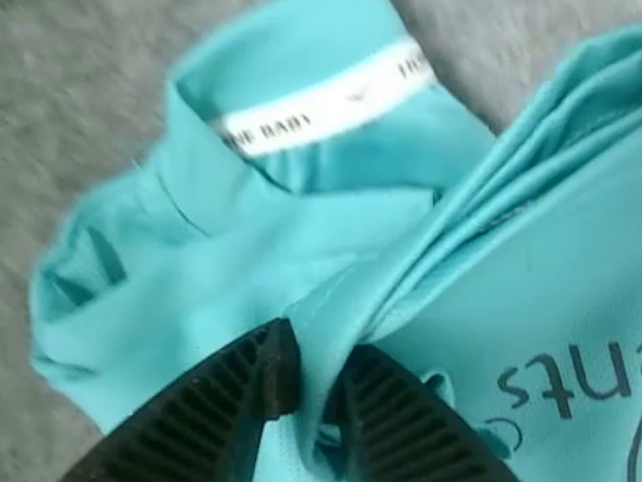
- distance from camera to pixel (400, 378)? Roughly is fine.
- Close to 11 cm.
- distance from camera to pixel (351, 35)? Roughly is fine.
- Close to 14 cm.
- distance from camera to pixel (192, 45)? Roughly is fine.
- Close to 15 cm.
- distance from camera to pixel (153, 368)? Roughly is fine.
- Close to 14 cm.
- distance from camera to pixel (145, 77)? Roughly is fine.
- Close to 15 cm.
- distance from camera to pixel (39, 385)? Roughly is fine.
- Close to 17 cm.
